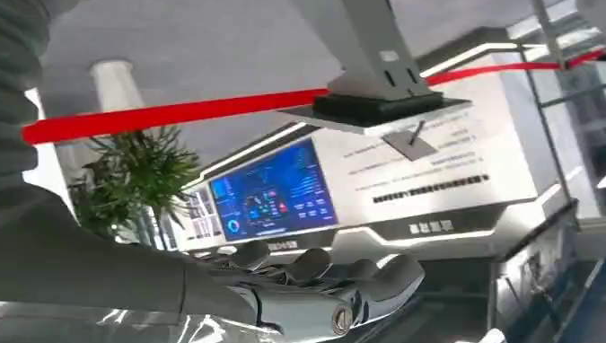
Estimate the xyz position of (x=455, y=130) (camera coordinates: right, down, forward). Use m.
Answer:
(2.057, -0.550, 5.269)

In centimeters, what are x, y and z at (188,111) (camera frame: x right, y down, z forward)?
(-30.4, -15.8, 102.8)

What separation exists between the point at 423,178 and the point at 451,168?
450 mm

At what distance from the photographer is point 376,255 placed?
652.9 centimetres

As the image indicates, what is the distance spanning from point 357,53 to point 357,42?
0.025m

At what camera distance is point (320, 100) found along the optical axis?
104.6 cm

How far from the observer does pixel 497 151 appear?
4980mm

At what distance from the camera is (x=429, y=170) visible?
18.520ft

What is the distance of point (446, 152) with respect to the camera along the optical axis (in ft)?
17.777

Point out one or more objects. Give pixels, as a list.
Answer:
- round metal screw (341,319)

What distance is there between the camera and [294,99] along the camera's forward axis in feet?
4.057

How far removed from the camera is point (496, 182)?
5062 millimetres

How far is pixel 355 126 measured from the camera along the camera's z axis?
830 millimetres
